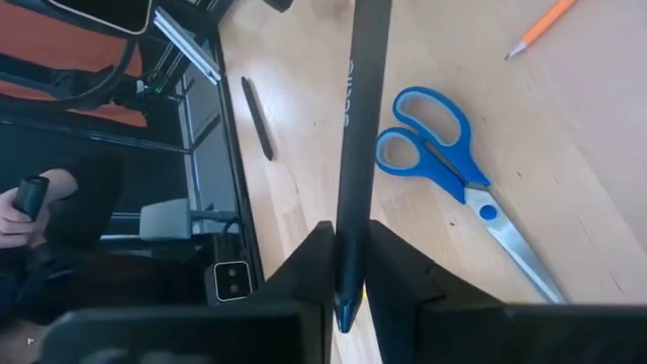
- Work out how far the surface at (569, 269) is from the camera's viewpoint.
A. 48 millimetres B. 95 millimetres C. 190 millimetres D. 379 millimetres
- C. 190 millimetres
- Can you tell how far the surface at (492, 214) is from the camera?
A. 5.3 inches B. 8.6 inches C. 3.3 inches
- B. 8.6 inches
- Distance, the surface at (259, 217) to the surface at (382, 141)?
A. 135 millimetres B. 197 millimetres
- B. 197 millimetres
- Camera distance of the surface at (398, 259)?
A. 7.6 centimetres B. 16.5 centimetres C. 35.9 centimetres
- A. 7.6 centimetres
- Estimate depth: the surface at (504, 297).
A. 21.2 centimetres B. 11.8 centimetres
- A. 21.2 centimetres
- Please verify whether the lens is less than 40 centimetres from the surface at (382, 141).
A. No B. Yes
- B. Yes
